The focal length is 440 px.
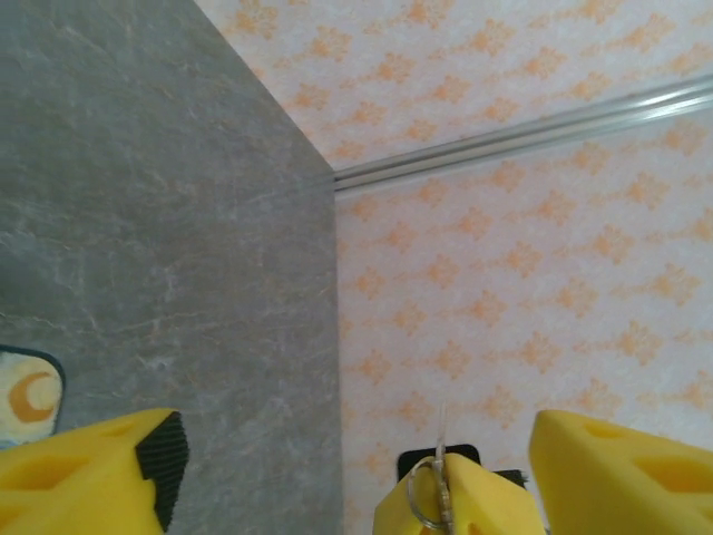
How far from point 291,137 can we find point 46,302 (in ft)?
1.419

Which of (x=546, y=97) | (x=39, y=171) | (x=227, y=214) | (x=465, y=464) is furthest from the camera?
(x=546, y=97)

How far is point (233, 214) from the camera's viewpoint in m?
0.457

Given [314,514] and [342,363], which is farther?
[342,363]

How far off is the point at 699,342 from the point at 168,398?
624mm

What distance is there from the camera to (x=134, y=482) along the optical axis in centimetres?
7.5

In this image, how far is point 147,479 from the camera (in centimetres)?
8.0

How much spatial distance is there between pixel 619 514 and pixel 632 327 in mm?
623

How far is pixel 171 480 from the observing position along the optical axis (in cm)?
8.9

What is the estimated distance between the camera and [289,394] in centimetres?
50.5

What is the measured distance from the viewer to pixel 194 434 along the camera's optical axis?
35.5cm

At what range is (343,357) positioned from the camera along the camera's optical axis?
0.726m

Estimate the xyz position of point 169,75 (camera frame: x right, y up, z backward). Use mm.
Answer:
(-165, 176, -396)

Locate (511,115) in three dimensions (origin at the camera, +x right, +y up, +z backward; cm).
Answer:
(25.1, 23.9, -68.0)

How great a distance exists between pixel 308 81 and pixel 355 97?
0.245ft

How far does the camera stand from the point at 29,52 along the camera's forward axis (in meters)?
0.274

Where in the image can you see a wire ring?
[425,498]

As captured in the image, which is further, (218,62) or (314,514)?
(314,514)
